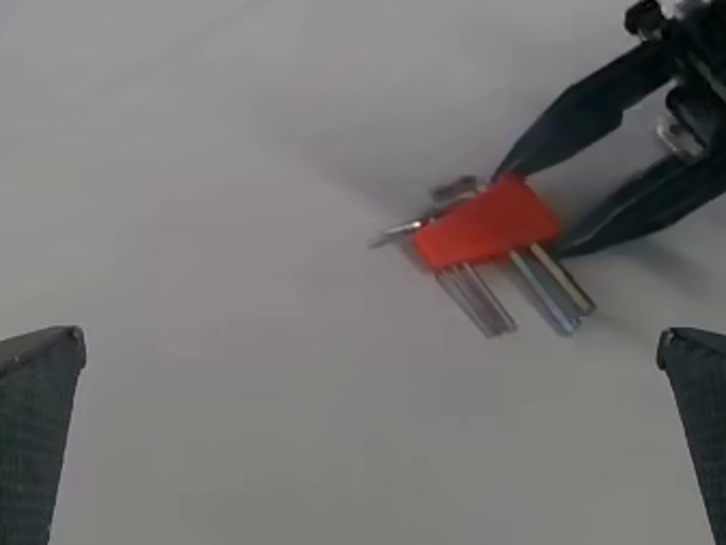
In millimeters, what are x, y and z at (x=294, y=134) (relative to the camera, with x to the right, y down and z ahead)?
(-27, -53, 328)

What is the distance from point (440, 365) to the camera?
259 millimetres

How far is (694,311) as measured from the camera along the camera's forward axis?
11.17 inches

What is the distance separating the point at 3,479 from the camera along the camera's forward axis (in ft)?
0.24

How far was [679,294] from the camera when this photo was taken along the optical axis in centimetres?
28.8

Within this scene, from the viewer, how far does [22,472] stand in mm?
79

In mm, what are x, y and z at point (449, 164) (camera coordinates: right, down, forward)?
(32, -40, 323)

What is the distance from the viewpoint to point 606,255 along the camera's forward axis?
0.30 m

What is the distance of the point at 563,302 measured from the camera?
0.28 meters

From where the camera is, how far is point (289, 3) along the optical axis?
39.7 cm

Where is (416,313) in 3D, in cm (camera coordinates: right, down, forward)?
(1.7, 1.3, 27.3)

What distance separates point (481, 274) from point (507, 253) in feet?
0.04

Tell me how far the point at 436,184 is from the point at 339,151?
3.9cm

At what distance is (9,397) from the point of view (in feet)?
0.25
